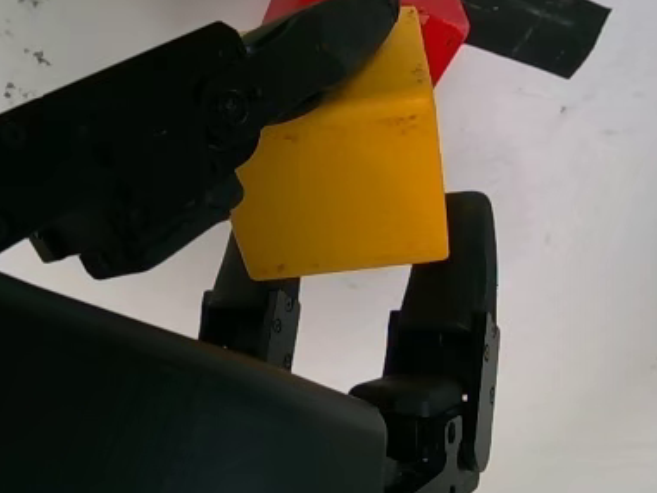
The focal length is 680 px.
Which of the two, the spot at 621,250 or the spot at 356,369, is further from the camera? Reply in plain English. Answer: The spot at 356,369.
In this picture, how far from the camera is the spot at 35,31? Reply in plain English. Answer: Close to 22.4cm.
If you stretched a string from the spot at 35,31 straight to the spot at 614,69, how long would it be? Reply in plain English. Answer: The distance is about 20.7cm.
